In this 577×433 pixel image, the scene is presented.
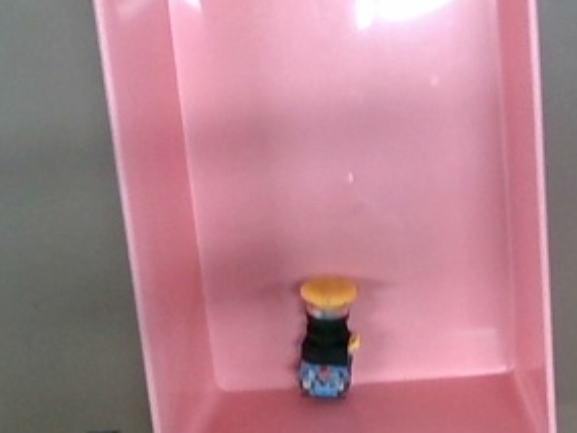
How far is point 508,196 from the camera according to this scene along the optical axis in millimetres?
526

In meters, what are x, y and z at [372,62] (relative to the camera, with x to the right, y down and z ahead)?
(0.057, -0.104, 0.520)

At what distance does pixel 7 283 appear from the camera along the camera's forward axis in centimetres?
60.0

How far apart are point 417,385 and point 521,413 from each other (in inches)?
3.21

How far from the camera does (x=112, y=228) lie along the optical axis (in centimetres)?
57.8

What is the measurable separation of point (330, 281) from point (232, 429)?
0.12 m

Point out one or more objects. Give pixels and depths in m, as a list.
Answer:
- toy figurine [326, 342]: 0.547 m
- tray [523, 173]: 0.473 m

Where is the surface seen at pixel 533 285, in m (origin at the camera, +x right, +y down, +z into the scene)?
(0.151, 0.043, 0.475)

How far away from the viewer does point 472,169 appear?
52.7cm

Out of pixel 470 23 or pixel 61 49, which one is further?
pixel 61 49

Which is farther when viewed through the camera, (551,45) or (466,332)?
(466,332)

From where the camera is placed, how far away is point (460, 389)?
55.0 centimetres

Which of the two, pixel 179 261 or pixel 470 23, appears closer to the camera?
pixel 470 23

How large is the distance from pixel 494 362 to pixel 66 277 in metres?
0.31

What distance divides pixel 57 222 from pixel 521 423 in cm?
34.5

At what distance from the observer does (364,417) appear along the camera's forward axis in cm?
53.5

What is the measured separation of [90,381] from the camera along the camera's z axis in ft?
2.00

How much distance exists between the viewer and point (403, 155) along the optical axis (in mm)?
533
